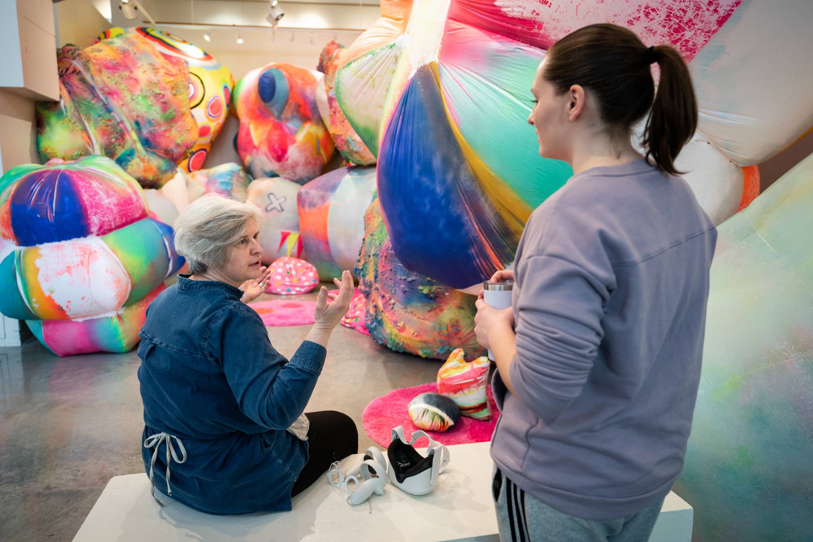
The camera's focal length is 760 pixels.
Distance of the white drawstring tie located at (169, 451) from the lens?
around 2.08 m
distance from the white insulated tumbler located at (497, 297) to the sweatshirt sleeve located at (555, 333)?
around 0.40 m
Camera-to-sweatshirt sleeve located at (555, 333) range?
around 1.34 m
So how far away from us is the white insulated tumbler located at (497, 297) in this picture?
around 1.73 m
Now determine: the surface at (466, 47) or the surface at (565, 210), which is farther from the camera?
the surface at (466, 47)
Is the surface at (771, 127) less than 1.3 m away from where the picture was taken?
nope
I need to know if the surface at (759, 99) is closer than 1 m to the camera.
nope
